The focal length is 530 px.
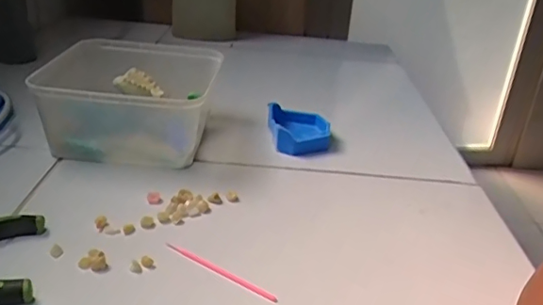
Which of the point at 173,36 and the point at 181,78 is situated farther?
the point at 173,36

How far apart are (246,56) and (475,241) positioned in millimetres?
665

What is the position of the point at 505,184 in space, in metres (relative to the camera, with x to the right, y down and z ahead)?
(0.880, 0.119, 1.996)

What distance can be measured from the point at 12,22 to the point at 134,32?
19.6 centimetres

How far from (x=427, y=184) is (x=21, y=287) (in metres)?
0.349

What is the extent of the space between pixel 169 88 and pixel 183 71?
2.8cm

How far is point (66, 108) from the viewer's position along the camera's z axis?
1.554 feet

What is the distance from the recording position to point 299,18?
0.910 metres

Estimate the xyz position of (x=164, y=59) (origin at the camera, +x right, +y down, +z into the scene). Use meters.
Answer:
(-0.118, -0.102, 0.584)

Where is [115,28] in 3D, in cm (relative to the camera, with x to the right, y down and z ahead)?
(-24.7, -19.6, 84.1)

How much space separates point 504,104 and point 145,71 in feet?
5.934

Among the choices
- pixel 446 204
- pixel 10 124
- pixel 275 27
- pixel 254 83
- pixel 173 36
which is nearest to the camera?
pixel 446 204

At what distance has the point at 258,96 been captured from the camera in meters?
1.118

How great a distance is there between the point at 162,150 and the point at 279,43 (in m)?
0.513

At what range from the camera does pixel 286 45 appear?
0.942 m

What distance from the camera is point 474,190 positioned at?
0.491 meters

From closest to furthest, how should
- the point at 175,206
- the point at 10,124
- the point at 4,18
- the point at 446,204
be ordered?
the point at 175,206
the point at 446,204
the point at 10,124
the point at 4,18

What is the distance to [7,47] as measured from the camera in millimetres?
692

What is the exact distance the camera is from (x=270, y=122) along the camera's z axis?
0.573 m

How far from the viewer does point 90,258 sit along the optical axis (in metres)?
0.363

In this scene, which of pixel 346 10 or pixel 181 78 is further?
pixel 346 10

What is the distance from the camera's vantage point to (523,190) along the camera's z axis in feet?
6.486

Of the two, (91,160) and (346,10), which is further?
(346,10)
